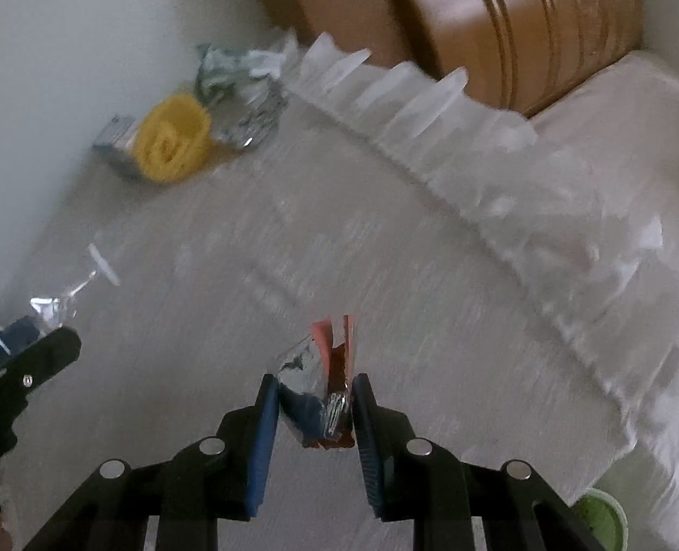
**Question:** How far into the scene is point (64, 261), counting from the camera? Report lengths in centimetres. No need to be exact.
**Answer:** I'd estimate 31 cm.

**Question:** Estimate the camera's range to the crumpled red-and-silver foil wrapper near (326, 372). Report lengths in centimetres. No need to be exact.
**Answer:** I'd say 11 cm.

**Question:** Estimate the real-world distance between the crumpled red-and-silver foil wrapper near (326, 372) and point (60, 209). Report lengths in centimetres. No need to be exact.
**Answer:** approx 54 cm

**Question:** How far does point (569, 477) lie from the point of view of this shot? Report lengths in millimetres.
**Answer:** Looks like 108 mm.

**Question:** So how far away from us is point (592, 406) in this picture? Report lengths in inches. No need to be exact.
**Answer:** 5 in from the camera.

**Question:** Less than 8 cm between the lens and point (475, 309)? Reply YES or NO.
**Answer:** NO

